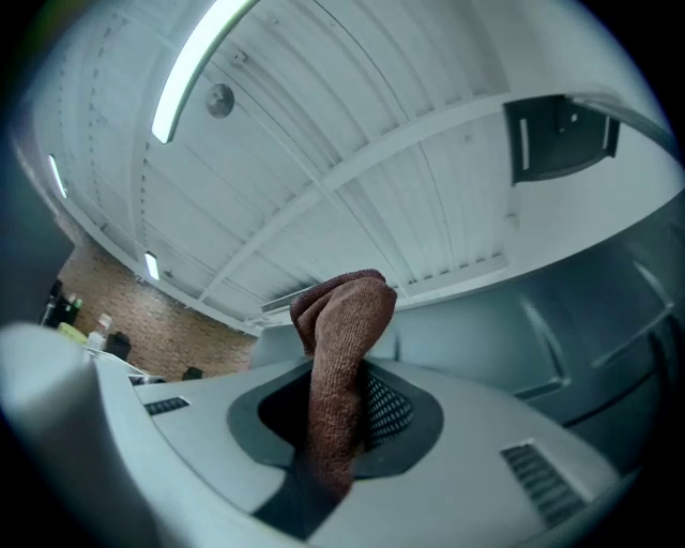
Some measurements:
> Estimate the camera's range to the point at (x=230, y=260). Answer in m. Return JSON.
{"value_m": 1.986}
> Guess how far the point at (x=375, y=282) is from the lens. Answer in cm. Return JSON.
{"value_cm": 10.8}
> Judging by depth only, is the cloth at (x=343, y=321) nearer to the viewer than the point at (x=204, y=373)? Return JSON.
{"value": true}
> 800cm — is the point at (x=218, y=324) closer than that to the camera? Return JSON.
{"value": true}
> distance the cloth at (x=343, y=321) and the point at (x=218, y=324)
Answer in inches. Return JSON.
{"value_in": 180.6}
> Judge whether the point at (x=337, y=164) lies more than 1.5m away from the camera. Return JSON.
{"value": false}
